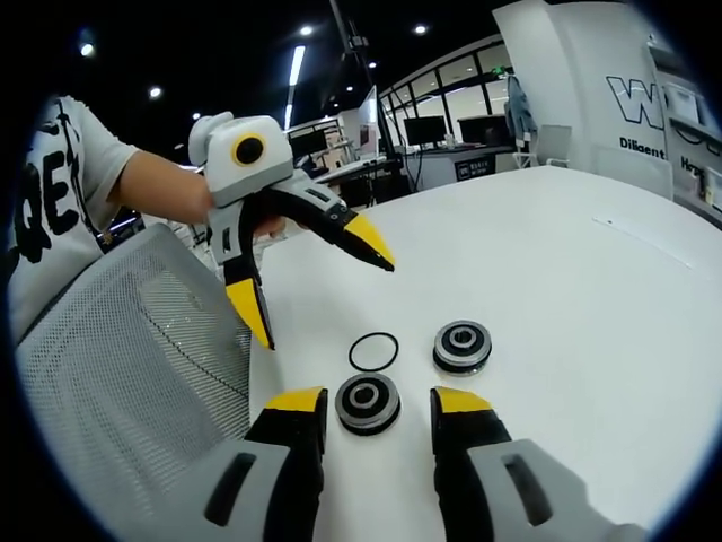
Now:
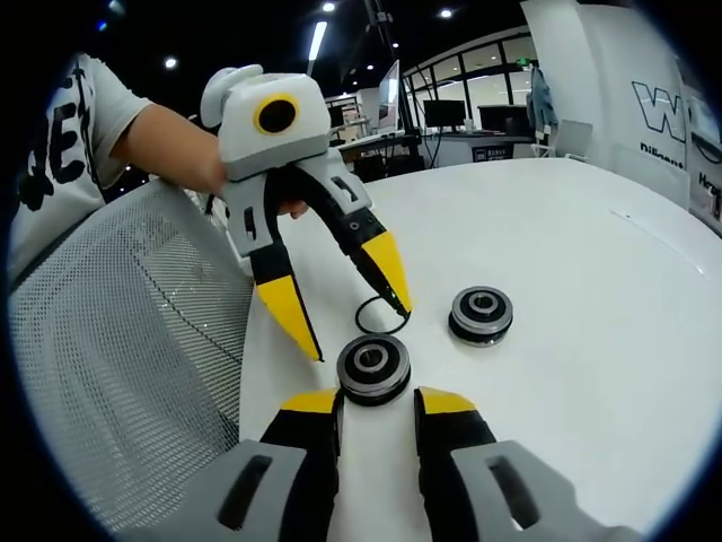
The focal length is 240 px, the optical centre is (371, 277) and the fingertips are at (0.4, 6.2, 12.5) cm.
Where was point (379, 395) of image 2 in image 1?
[374, 427]
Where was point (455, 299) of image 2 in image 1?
[437, 335]
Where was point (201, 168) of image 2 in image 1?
[190, 203]
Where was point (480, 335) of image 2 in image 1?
[462, 367]
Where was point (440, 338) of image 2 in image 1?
[426, 370]
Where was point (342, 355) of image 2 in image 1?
[339, 392]
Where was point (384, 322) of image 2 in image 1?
[374, 358]
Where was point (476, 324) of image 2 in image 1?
[457, 358]
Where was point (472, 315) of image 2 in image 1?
[453, 350]
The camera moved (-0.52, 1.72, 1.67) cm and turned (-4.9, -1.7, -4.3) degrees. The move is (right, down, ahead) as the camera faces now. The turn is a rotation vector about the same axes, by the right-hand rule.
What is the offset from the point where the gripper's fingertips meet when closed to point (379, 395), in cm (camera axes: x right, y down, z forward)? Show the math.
In image 1: (374, 427)
Lens distortion: too large to triangulate
Depth ≈ 11.4 cm
Right of the camera ≈ 0.4 cm
Down from the camera ≈ 6.1 cm
Offset = (right, down, depth) − fingertips = (0.4, 6.1, 11.4) − (0.4, 6.2, 12.5) = (0.0, -0.1, -1.1) cm
Would the fingertips close on that exact spot? yes
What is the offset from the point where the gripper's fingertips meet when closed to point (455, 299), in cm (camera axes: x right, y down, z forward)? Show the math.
In image 1: (437, 335)
Lens distortion: too large to triangulate
Depth ≈ 15.5 cm
Right of the camera ≈ 5.6 cm
Down from the camera ≈ 1.5 cm
Offset = (right, down, depth) − fingertips = (5.6, 1.5, 15.5) − (0.4, 6.2, 12.5) = (5.2, -4.7, 3.0) cm
Would the fingertips close on that exact spot? no
